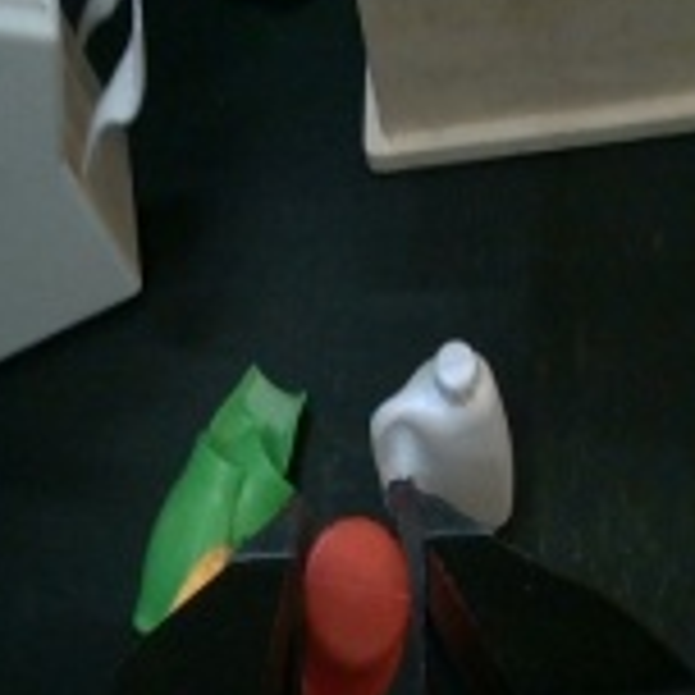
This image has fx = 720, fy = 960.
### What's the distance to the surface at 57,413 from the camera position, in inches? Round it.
about 13 in

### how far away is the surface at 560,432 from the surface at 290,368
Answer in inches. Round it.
about 5 in

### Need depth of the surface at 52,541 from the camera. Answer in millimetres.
about 308 mm

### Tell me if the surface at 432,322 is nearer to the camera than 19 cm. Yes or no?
no

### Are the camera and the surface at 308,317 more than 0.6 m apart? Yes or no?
no

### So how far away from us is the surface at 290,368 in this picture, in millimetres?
about 315 mm

